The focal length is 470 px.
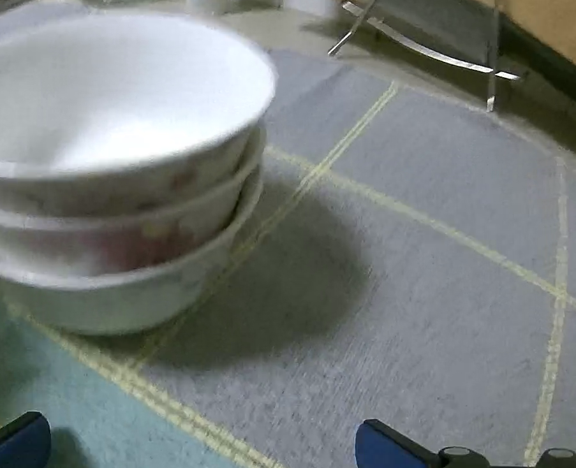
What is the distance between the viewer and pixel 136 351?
16.1 cm

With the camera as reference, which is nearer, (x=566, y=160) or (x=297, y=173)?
(x=297, y=173)

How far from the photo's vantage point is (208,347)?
16.7 cm

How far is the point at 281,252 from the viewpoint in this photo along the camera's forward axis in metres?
0.209

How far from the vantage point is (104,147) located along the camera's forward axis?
0.575ft

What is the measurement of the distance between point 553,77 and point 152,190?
338 millimetres

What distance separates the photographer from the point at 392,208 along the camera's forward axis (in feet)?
0.805

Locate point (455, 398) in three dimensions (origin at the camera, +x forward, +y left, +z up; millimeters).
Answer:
(168, -67, -60)

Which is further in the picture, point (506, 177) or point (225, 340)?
point (506, 177)

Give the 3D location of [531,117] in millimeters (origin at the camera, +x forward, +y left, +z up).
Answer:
(391, -229, 114)

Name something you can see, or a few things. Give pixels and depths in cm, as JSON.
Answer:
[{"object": "bowls", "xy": [99, 171], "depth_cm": 9.4}]

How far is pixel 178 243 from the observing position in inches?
4.82

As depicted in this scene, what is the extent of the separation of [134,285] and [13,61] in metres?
0.104

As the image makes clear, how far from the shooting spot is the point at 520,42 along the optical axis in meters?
0.314

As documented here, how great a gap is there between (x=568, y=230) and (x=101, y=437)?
0.287 m

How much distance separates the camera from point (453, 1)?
0.329 m

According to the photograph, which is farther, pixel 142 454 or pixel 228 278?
pixel 228 278

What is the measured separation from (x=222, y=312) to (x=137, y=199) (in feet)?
0.278
